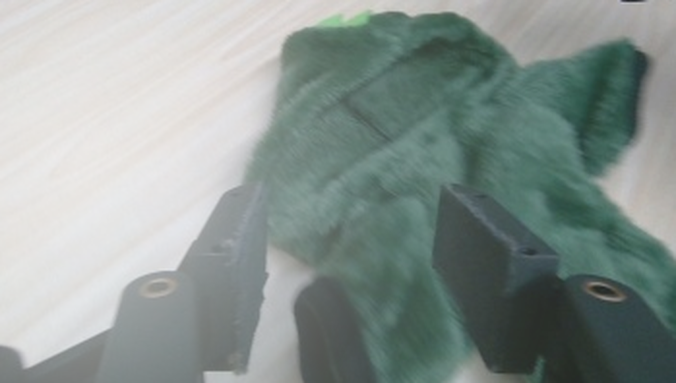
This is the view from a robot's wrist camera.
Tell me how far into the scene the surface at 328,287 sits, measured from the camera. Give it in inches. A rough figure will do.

Estimated at 4 inches.

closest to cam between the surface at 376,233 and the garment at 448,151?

The surface at 376,233 is nearer.

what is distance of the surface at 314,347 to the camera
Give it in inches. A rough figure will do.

Roughly 5 inches from the viewpoint.

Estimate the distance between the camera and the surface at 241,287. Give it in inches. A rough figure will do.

Looks like 3 inches.

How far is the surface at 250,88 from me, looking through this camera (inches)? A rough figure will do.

Its depth is about 8 inches.

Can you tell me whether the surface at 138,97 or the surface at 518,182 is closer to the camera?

The surface at 518,182.

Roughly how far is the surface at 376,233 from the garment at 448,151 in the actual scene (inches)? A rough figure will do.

Around 2 inches.

